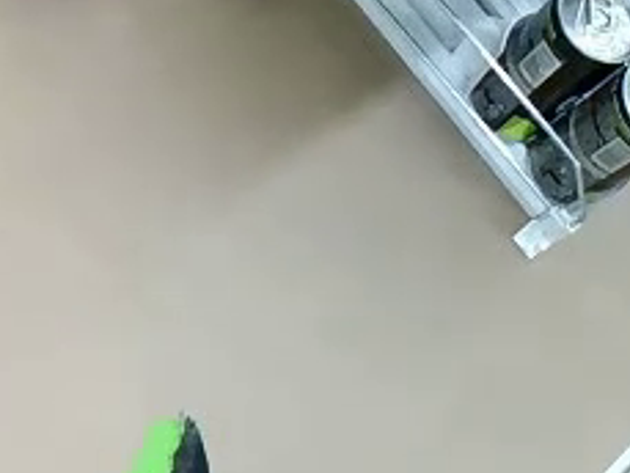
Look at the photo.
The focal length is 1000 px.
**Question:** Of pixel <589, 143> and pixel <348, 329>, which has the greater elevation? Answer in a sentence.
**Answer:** Pixel <589, 143> is higher.

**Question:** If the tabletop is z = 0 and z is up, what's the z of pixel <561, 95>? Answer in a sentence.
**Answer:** Its height is 8.6 cm.

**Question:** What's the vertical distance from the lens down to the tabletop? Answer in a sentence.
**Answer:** It's 51.6 cm up.

